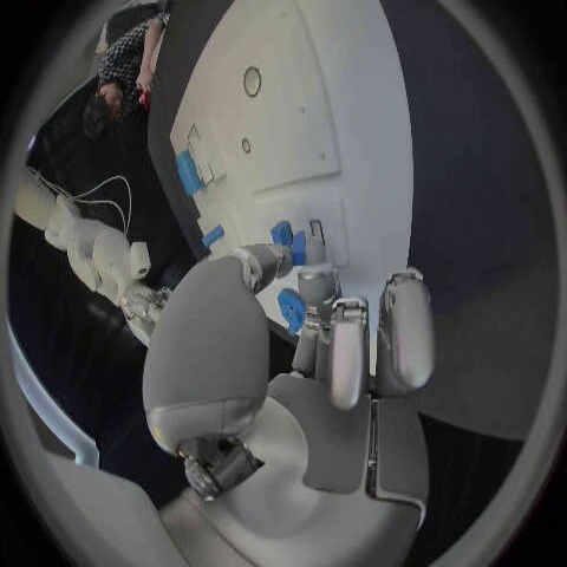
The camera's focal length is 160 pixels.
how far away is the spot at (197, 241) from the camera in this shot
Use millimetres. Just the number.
459

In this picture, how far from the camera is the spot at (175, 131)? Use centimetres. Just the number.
21.2

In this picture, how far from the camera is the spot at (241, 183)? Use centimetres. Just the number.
17.9

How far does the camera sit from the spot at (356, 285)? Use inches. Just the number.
6.1

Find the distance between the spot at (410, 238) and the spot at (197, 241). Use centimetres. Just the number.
52.6

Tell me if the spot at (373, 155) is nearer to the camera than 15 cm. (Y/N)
Y

